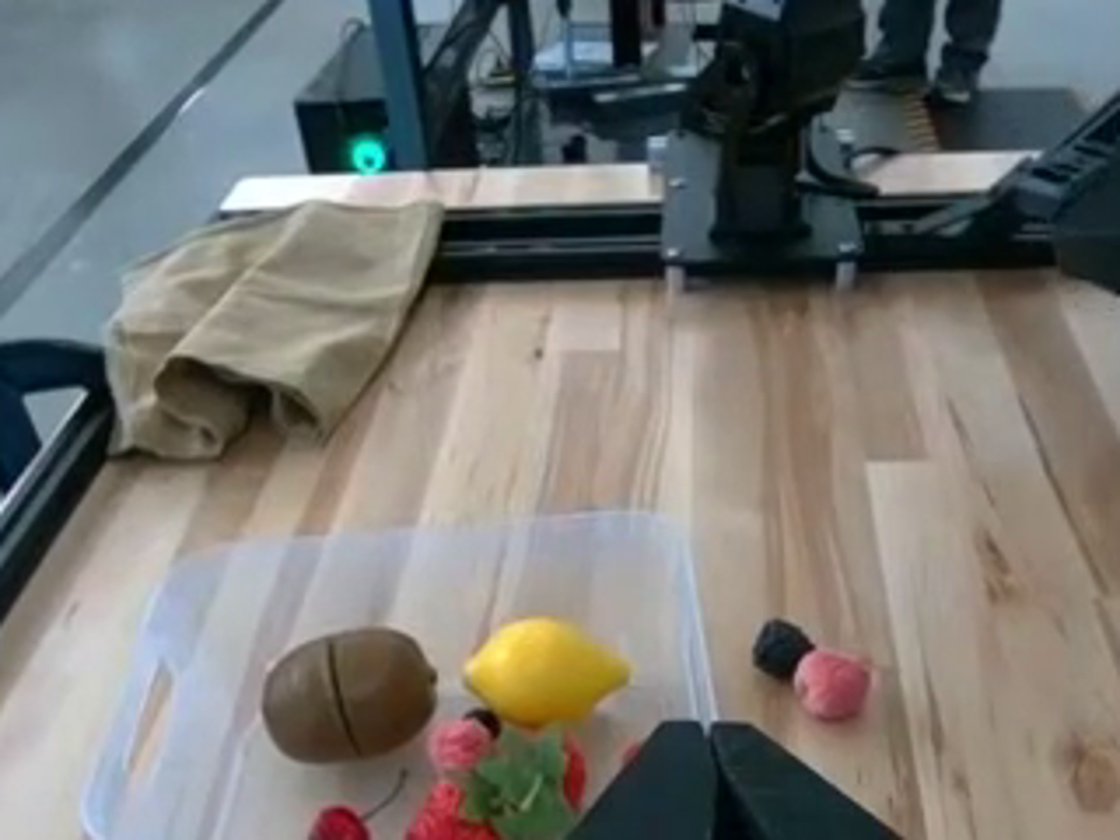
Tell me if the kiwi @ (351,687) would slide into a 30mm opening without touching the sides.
Nope
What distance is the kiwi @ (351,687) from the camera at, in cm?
~42.6cm
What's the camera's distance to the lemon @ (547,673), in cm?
~42.7cm
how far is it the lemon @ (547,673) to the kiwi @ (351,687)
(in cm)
~7.4cm
